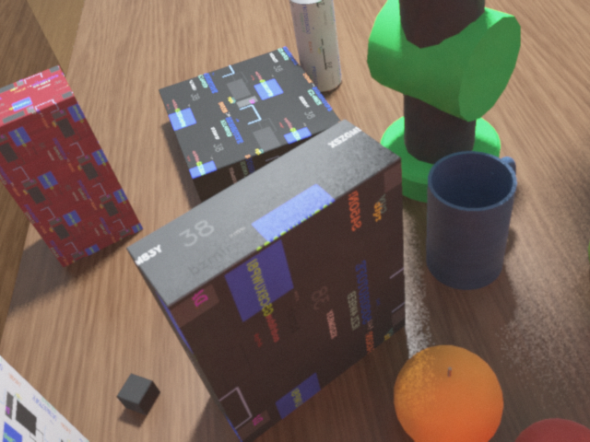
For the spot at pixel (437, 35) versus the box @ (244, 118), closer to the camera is the spot at pixel (437, 35).
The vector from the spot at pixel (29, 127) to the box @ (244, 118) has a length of 24.4 centimeters.
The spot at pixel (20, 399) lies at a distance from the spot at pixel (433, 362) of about 27.9 centimeters.
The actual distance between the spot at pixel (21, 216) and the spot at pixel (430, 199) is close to 104.2 centimeters.
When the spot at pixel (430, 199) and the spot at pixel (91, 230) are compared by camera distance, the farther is the spot at pixel (91, 230).
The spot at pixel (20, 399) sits 37.4 centimeters from the camera.
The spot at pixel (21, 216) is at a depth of 126.4 centimeters.
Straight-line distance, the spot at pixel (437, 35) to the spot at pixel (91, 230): 40.1 centimeters.
